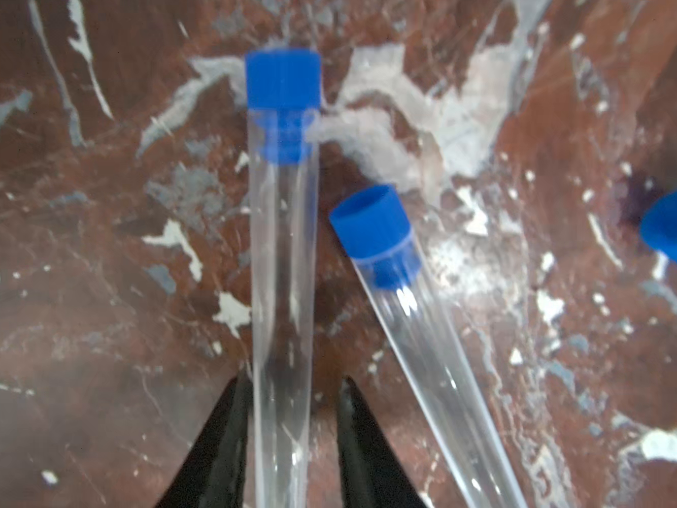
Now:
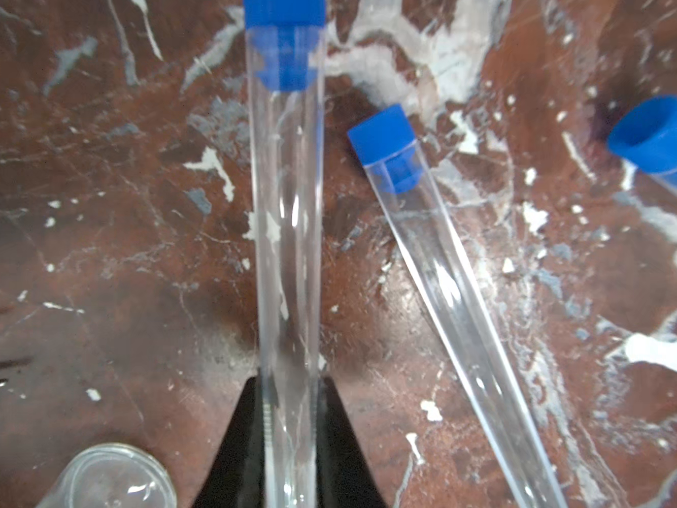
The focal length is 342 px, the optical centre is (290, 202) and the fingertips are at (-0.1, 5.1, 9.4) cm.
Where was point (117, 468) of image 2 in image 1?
out of view
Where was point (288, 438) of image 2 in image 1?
out of view
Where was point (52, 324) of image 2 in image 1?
out of view
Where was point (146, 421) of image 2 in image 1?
[109, 504]
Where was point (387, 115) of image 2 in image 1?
[380, 206]
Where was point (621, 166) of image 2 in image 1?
[653, 254]
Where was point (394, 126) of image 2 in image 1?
[387, 219]
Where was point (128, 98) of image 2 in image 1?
[73, 161]
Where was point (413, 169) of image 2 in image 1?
[408, 269]
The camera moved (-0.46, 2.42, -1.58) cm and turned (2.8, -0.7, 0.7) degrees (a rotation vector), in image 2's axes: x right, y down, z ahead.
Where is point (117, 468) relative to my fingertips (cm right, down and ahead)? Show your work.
Same point in image 1: out of view, so can't triangulate
Depth by eye ≈ 12.5 cm
Right of the camera ≈ -6.4 cm
Down from the camera ≈ 9.1 cm
Offset = (right, down, depth) − fingertips = (-6.4, 9.1, 12.5) − (-0.1, 5.1, 9.4) = (-6.3, 4.0, 3.1) cm
Between the fingers? no
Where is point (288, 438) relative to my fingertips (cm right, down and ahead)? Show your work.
Same point in image 1: out of view, so can't triangulate
Depth by eye ≈ 9.2 cm
Right of the camera ≈ -0.1 cm
Down from the camera ≈ 6.0 cm
Offset = (right, down, depth) − fingertips = (-0.1, 6.0, 9.2) − (-0.1, 5.1, 9.4) = (0.0, 0.9, -0.2) cm
Between the fingers? yes
